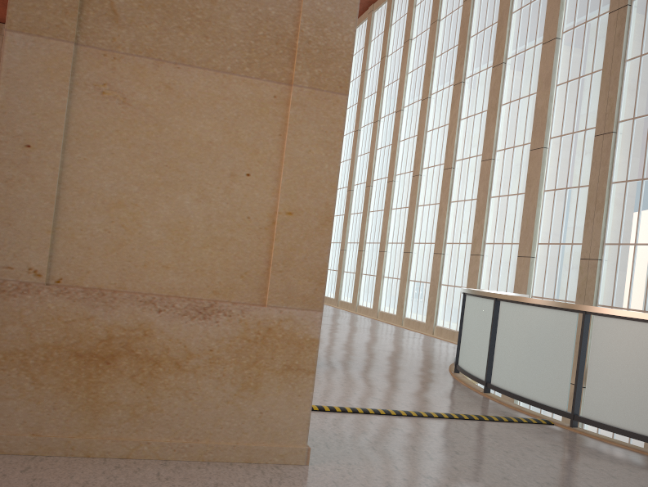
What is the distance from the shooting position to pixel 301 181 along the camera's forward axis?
6792 millimetres

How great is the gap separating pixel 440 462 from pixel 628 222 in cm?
1352

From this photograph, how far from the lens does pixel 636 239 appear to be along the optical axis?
60.5 feet

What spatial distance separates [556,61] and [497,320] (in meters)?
13.4

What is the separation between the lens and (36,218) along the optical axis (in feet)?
20.2

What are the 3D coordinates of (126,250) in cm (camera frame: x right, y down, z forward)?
(-174, 7, 639)

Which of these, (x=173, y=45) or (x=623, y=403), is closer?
(x=173, y=45)

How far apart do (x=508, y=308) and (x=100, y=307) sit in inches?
303

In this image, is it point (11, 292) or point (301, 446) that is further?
point (301, 446)

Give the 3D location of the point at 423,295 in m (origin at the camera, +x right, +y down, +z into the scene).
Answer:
(4.25, 2.23, 30.72)

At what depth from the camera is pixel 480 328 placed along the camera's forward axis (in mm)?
13234

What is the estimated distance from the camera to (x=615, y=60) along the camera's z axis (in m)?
20.0

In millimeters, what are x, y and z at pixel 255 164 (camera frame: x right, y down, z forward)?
(-632, -722, 6702)

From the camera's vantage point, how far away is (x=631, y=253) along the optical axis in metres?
18.6

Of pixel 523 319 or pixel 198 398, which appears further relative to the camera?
pixel 523 319

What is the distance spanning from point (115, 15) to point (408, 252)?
2683 cm

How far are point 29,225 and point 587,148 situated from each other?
1814cm

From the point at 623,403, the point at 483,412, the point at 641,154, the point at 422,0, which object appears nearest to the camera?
the point at 623,403

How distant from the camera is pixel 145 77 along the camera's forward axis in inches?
253

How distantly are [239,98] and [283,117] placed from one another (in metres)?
0.43

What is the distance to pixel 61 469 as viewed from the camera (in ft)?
19.2

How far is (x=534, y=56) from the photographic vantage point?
24460 mm

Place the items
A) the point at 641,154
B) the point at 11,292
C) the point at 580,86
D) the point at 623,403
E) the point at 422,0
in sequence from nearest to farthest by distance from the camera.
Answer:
the point at 11,292 < the point at 623,403 < the point at 641,154 < the point at 580,86 < the point at 422,0
